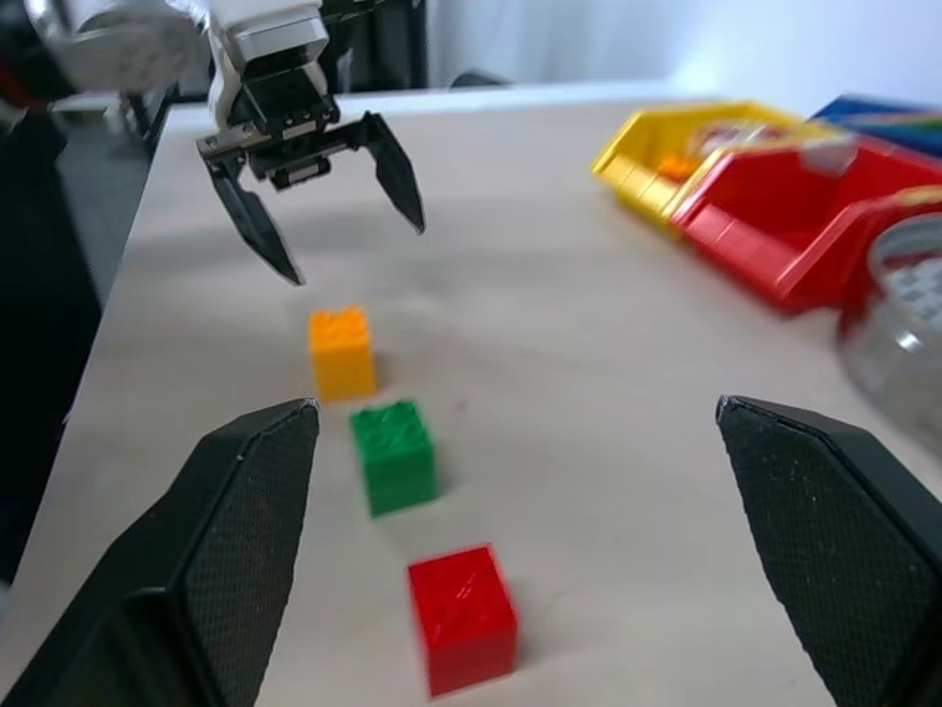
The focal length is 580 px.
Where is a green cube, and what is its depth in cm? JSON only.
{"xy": [393, 455], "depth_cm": 23.3}
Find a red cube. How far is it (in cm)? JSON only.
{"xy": [464, 616], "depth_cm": 18.1}
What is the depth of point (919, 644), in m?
0.06
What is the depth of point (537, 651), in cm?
20.5
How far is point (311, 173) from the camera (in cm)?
35.3
